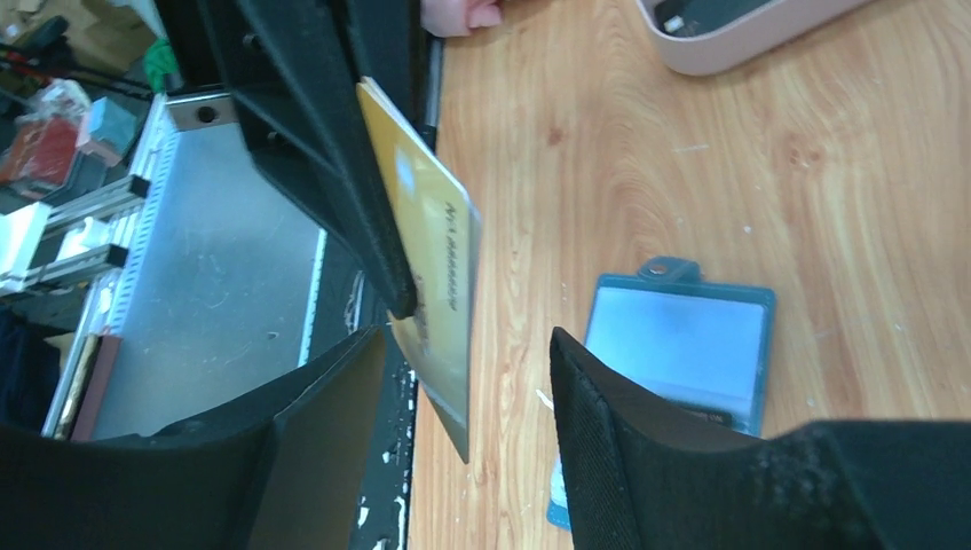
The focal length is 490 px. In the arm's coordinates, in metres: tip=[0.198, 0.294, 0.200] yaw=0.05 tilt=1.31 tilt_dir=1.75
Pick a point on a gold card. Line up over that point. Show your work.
Gold card: at (436, 217)
Spot straight below the gripper: (461, 336)
Error right in the picture ≈ 0.025 m (measured in the arm's xy plane; from this camera angle, the point appears left of the landing spot)
Error up in the picture ≈ 0.006 m
Picture right, in the arm's axes = (cos(yaw), sin(yaw)) = (cos(0.05), sin(0.05)) = (0.999, 0.050)
Picture up, in the arm's axes = (-sin(yaw), cos(yaw)) = (-0.050, 0.999)
Move = error right × picture right + error up × picture up = 0.025 × (0.999, 0.050) + 0.006 × (-0.050, 0.999) = (0.025, 0.007) m
Target = tip + move = (0.198, 0.294) + (0.025, 0.007) = (0.223, 0.301) m
Length of the move = √(0.025² + 0.007²) = 0.026 m
Lined up to begin with (within 0.02 m)? 0.026 ≥ 0.02, so no
